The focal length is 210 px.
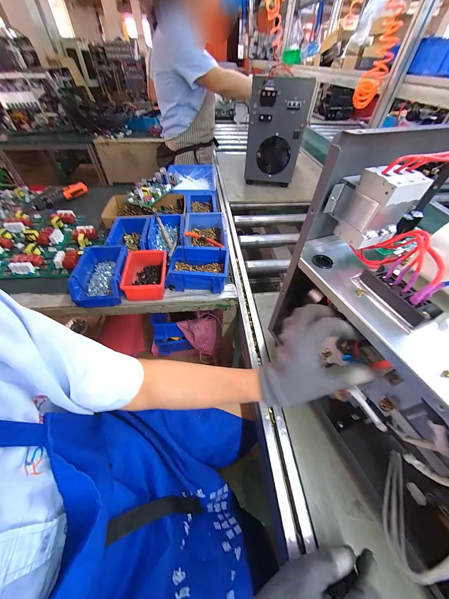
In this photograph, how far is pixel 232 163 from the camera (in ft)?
4.439

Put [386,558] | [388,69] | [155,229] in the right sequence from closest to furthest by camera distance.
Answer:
[386,558]
[155,229]
[388,69]

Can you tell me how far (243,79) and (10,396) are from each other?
129.1 centimetres

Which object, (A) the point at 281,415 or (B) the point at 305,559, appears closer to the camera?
(B) the point at 305,559

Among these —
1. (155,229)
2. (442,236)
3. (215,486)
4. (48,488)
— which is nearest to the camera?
(48,488)

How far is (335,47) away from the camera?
1090 millimetres

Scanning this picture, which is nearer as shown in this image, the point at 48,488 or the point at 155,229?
the point at 48,488

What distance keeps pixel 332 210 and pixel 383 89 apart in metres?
1.036

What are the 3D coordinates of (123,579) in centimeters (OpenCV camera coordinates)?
(-14.6, 40.5, 30.6)

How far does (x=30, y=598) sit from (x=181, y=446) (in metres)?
0.260

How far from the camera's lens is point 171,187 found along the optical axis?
0.805 metres

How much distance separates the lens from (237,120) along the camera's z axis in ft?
6.977

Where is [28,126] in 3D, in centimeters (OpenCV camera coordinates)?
(-144.5, -127.6, 156.1)

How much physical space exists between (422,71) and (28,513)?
1.405 m

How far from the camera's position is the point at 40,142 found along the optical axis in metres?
1.577

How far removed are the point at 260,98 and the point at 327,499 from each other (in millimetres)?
1203

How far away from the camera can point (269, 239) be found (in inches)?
31.87

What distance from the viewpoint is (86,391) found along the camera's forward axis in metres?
0.247

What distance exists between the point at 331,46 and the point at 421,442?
1765 millimetres

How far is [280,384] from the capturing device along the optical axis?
0.882 feet

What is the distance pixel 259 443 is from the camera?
17.97 inches

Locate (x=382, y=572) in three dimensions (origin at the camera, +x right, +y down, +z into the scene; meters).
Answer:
(0.204, 0.352, 0.273)

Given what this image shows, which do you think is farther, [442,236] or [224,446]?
[224,446]
